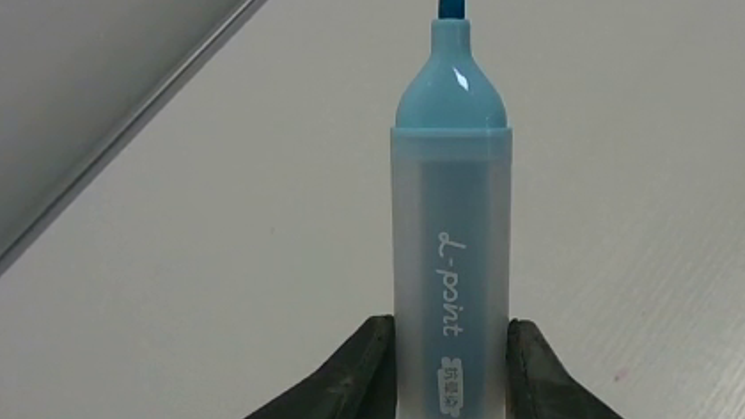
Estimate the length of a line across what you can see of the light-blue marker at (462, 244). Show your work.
Actual span ≈ 2.2 cm
Edge pixels: (394, 244), (508, 244)
Apparent span = 508 − 394 = 114 px
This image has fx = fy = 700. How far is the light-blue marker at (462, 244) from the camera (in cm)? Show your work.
Depth = focal length × actual span ÷ apparent span = 700 × 2.2 ÷ 114 = 13.5 cm
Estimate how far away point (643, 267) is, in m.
0.38
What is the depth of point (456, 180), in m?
0.13
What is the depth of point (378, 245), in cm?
44.0
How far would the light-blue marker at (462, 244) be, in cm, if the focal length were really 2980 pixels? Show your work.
Depth = focal length × actual span ÷ apparent span = 2980 × 2.2 ÷ 114 = 57.5 cm
